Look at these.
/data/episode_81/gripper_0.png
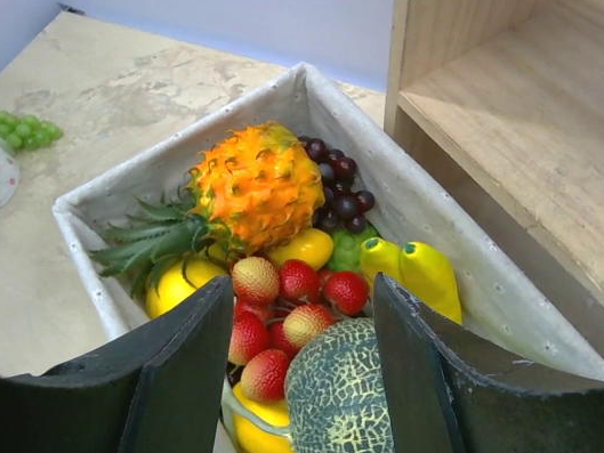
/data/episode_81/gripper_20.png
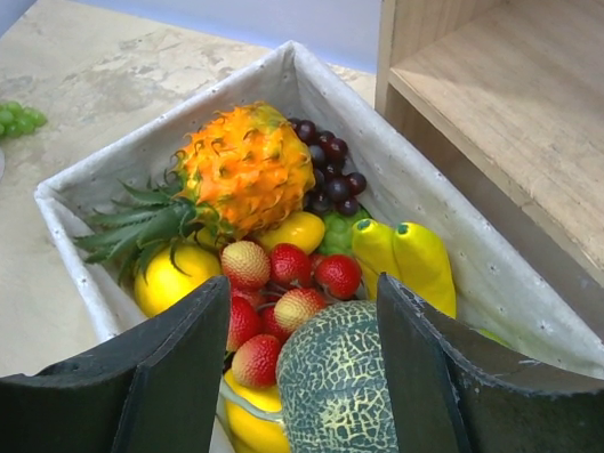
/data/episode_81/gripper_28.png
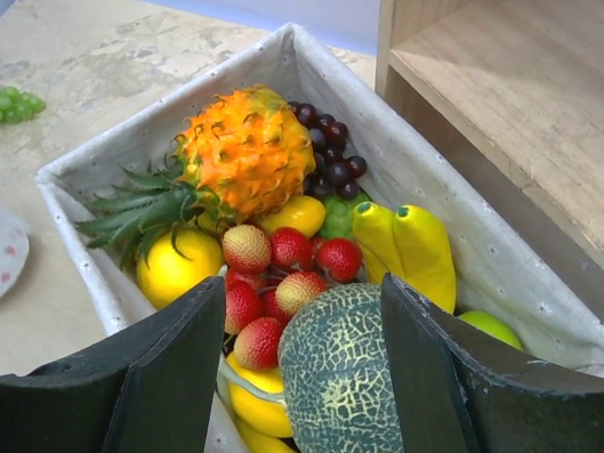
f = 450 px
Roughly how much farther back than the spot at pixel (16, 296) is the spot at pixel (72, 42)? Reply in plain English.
The distance from the camera to the spot at pixel (72, 42) exceeds that to the spot at pixel (16, 296) by 6.5 in.
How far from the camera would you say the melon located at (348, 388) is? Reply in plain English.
The z-distance from the camera to the melon located at (348, 388) is 9.0 in.
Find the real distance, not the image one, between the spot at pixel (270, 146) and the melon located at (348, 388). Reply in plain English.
The straight-line distance between the spot at pixel (270, 146) and the melon located at (348, 388) is 6.9 in.
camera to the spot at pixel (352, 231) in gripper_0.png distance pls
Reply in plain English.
The spot at pixel (352, 231) in gripper_0.png is at a depth of 16.5 in.
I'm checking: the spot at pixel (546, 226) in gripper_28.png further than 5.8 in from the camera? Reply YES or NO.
YES.
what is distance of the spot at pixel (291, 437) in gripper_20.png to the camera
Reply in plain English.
The depth of the spot at pixel (291, 437) in gripper_20.png is 9.7 in.
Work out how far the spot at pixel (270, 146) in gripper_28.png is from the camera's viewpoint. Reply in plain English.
The z-distance from the camera to the spot at pixel (270, 146) in gripper_28.png is 12.7 in.
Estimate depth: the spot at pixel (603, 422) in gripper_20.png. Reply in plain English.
The range from the camera to the spot at pixel (603, 422) in gripper_20.png is 1.6 in.
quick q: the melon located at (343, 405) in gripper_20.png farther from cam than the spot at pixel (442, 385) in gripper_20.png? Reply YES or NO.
YES.
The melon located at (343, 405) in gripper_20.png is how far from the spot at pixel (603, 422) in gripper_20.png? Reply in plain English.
In the real scene, the spot at pixel (603, 422) in gripper_20.png and the melon located at (343, 405) in gripper_20.png are separated by 7.9 in, point to point.
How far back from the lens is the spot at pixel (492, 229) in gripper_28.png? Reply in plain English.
The camera is separated from the spot at pixel (492, 229) in gripper_28.png by 11.5 in.
